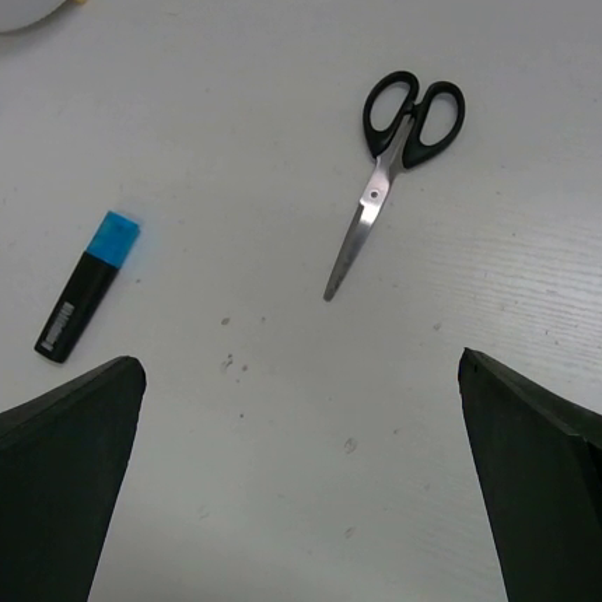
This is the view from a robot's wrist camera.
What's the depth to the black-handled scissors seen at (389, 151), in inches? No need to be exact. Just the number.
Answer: 14
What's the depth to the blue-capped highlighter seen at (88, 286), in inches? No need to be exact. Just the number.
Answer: 14
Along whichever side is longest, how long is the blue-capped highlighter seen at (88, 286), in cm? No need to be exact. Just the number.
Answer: 11
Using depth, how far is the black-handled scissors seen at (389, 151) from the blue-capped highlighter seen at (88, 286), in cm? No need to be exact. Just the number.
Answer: 21
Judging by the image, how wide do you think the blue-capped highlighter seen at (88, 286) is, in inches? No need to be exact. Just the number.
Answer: 1
